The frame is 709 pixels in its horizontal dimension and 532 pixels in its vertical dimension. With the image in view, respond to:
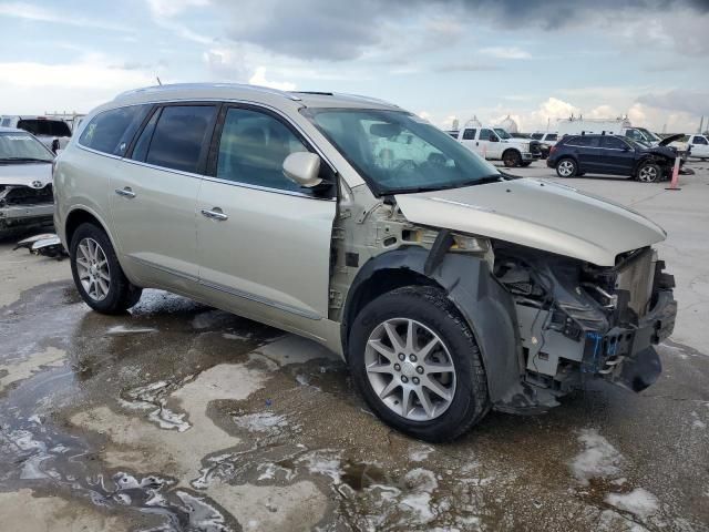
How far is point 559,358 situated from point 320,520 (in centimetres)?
136

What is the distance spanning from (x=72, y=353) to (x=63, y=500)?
1.96 meters

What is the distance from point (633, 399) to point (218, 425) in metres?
2.55

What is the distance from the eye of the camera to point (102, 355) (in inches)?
176

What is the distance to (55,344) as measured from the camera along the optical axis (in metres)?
4.71

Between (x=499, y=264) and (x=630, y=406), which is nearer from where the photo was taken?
(x=499, y=264)

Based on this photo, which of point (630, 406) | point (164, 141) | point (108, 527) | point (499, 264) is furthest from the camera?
point (164, 141)

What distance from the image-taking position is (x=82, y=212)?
520 centimetres

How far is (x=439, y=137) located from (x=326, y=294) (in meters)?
1.61

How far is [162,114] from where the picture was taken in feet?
15.1

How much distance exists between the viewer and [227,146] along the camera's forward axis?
13.4 ft

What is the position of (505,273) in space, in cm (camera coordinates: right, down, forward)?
(78, 4, 319)

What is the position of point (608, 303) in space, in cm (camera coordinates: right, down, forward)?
(124, 18, 299)

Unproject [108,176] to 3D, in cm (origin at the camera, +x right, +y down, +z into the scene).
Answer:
(-193, -70, 481)

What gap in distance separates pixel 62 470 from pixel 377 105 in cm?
303

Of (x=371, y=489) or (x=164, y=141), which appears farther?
(x=164, y=141)

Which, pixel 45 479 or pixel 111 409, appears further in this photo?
pixel 111 409

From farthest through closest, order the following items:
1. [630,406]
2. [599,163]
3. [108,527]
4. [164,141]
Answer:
[599,163], [164,141], [630,406], [108,527]

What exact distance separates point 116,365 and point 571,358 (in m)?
3.03

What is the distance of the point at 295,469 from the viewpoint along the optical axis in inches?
119

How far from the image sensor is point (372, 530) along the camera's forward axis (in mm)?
2586

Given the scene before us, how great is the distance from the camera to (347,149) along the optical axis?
366 cm

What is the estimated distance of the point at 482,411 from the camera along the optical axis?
10.1ft
